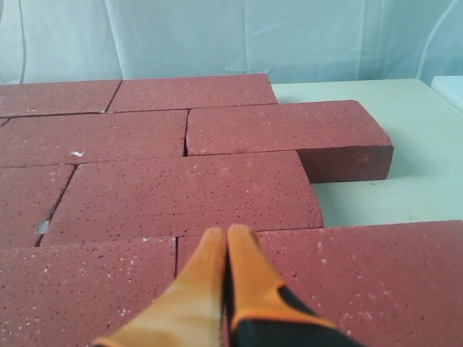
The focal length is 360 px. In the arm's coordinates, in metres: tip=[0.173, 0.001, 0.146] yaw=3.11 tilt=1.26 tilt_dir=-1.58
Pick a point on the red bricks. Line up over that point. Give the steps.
Red bricks: pixel (181, 191)
Going straight down, the gripper lands: below the image
Gap right in the image ≈ -0.051 m
Gap up in the image ≈ 0.172 m
Image right, in the arm's axes = (cos(yaw), sin(yaw)) = (cos(3.11), sin(3.11)) = (-1.000, 0.032)
Image up, in the arm's axes = (-sin(yaw), cos(yaw)) = (-0.032, -1.000)
Move = gap right * image right + gap up * image up = -0.051 * (-1.000, 0.032) + 0.172 * (-0.032, -1.000) = (0.045, -0.174) m
Target = tip + move = (0.173, 0.001) + (0.045, -0.174) = (0.218, -0.173) m
Distance to move = sqrt(0.045^2 + (-0.174)^2) = 0.180 m
Lined up before the move (within 0.02 m)? 0.180 >= 0.02, so no
